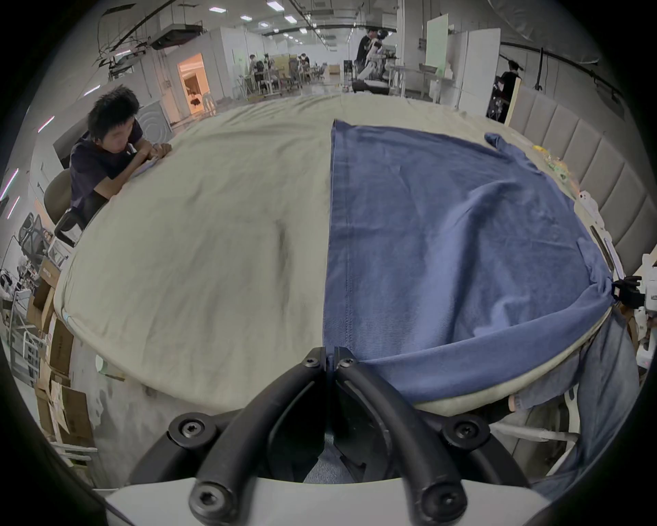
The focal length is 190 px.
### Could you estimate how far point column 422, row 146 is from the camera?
29.9 centimetres

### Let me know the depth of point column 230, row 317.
13.6 centimetres

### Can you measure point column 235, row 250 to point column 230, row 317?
6.8 centimetres

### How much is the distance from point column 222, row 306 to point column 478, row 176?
40.4 centimetres

